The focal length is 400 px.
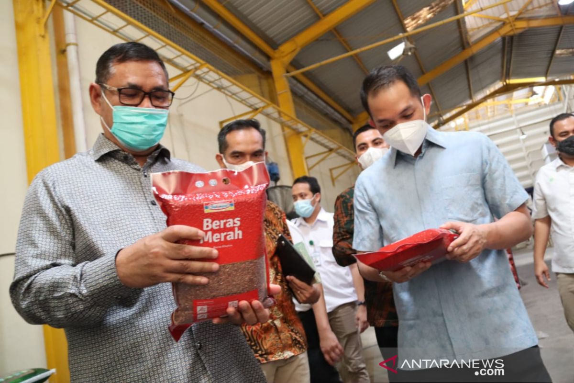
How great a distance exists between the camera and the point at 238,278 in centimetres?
92

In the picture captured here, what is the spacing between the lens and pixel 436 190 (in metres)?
1.48

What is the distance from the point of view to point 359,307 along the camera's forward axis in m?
3.03

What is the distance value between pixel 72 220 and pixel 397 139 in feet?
3.72

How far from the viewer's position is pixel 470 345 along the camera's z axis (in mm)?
1310

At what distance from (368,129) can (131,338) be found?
2100 millimetres

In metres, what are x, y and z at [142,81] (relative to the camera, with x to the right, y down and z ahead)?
(-0.46, -0.35, 1.28)

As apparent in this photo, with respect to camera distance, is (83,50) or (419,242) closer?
(419,242)

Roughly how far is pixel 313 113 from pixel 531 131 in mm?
12133

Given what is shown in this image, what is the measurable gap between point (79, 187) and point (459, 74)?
14737 mm

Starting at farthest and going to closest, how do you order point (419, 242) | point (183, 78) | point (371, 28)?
point (371, 28) > point (183, 78) > point (419, 242)

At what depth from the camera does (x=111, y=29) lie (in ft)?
13.6

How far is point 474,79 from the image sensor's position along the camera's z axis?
14461 millimetres

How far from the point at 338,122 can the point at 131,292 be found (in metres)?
11.8

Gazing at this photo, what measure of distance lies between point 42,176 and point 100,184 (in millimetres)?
153

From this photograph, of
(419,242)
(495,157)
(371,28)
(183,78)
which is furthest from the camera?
(371,28)

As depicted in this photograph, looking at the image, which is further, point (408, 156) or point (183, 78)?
point (183, 78)

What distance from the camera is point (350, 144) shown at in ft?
43.6

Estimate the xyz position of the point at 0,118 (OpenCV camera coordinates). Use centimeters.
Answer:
(-228, -58, 321)

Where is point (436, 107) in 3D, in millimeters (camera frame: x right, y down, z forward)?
(5628, -3189, 15258)

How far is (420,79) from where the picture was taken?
1212cm

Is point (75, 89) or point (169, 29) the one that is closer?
point (75, 89)

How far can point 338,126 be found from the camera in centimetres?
1247
